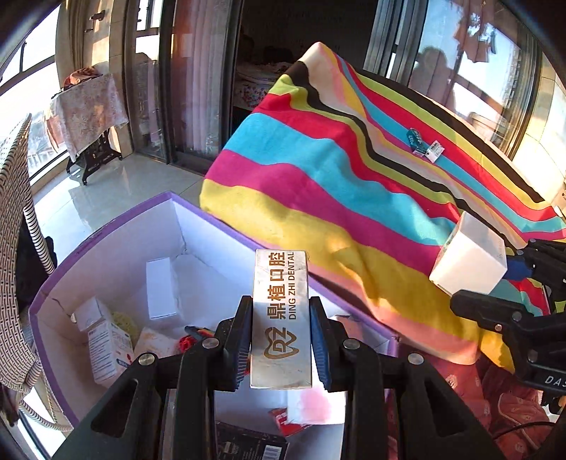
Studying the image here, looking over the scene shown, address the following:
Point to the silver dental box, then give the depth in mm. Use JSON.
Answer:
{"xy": [281, 318], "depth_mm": 106}

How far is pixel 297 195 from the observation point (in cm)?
18.7

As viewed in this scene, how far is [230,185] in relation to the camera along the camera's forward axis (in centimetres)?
19.7

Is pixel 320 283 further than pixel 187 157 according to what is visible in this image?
No

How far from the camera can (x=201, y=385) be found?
0.177 feet

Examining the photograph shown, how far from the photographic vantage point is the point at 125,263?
0.686ft

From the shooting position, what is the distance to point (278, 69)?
1608 mm

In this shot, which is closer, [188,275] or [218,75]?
[188,275]

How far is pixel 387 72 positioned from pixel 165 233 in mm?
797

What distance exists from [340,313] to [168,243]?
0.22 m

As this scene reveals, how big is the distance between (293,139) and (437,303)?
213mm

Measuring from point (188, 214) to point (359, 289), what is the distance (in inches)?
7.76

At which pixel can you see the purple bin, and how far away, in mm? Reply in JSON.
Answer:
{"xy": [117, 226], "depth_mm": 187}

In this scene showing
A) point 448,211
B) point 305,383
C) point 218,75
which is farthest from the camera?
point 218,75

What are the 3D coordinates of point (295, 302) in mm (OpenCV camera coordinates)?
(8, 31, 112)

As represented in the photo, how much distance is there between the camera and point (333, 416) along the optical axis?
4.65 inches

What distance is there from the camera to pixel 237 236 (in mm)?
208

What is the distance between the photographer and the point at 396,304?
5.79 inches

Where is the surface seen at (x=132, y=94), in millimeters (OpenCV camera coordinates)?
(-1026, -1035, 989)
